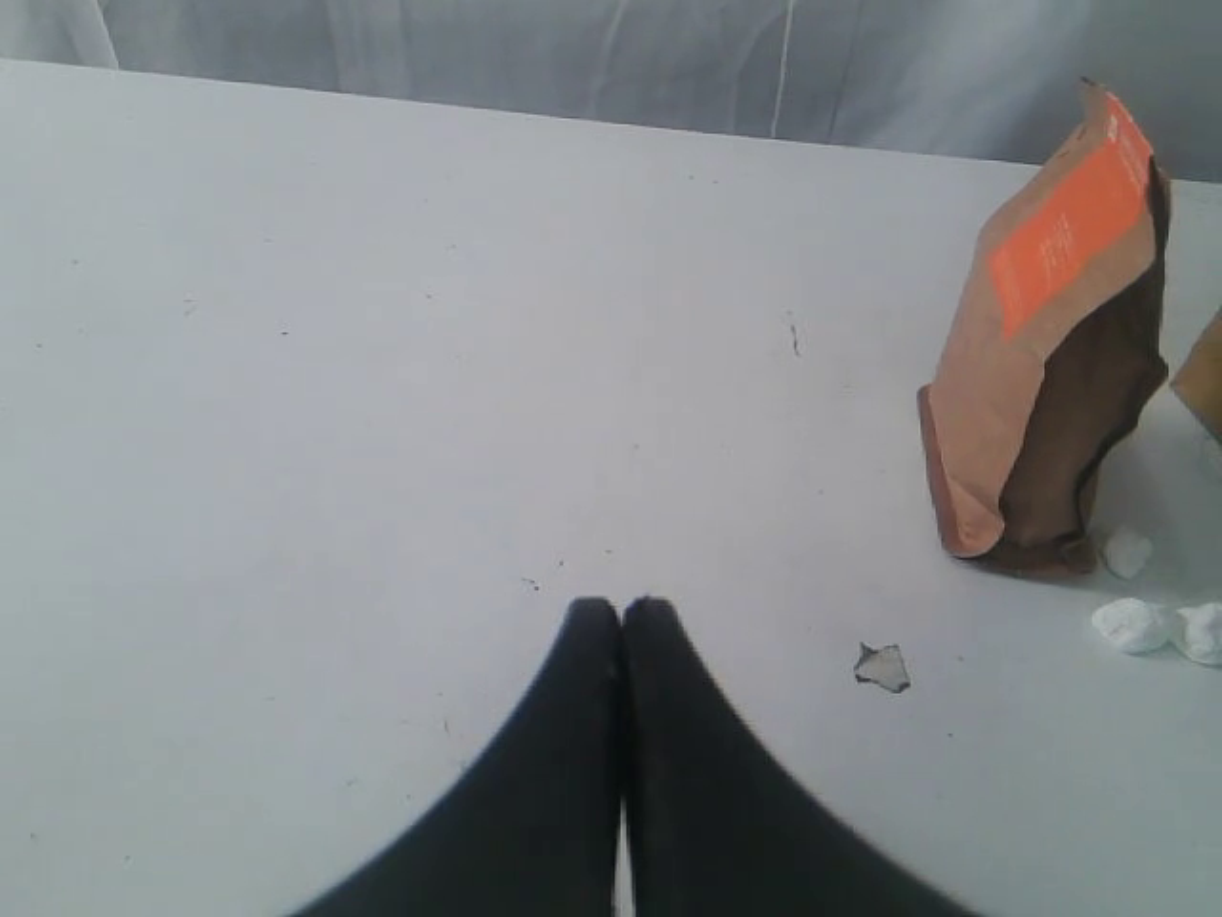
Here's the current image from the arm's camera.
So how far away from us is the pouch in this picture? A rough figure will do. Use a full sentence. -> The distance from the camera to the pouch is 34 cm.
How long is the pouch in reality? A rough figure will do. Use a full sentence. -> End to end, the pouch spans about 18 cm.
